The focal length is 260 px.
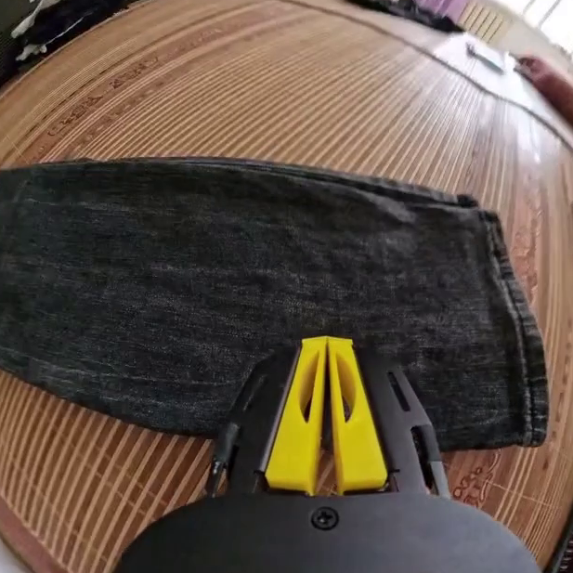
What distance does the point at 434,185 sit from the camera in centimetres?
27.3

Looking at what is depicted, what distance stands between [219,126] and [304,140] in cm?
10.4

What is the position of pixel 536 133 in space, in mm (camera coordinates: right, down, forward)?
(554, -383, 365)

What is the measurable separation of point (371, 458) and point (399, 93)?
50.9 centimetres

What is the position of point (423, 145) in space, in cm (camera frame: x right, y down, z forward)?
(18.2, -20.3, 30.5)

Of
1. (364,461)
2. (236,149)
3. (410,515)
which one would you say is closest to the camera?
(410,515)

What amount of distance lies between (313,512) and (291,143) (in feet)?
1.043

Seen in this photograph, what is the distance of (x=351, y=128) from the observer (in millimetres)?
299

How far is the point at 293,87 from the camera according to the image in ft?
1.074

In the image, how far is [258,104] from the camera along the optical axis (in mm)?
306

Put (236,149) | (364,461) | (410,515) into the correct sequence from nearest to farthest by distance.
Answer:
(410,515) < (364,461) < (236,149)

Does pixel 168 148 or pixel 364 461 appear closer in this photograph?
pixel 364 461

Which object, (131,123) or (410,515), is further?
(131,123)

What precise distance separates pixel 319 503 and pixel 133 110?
1.505ft

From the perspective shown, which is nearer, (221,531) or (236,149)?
(221,531)

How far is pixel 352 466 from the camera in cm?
5.6

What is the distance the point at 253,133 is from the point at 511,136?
500 mm

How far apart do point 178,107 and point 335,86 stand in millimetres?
231

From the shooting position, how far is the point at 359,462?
0.186 feet

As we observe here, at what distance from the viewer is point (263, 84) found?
32.7cm

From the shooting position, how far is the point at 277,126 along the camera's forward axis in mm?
289

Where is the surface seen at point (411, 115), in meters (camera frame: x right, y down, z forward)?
(0.184, -0.274, 0.332)

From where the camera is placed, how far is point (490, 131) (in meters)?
0.348
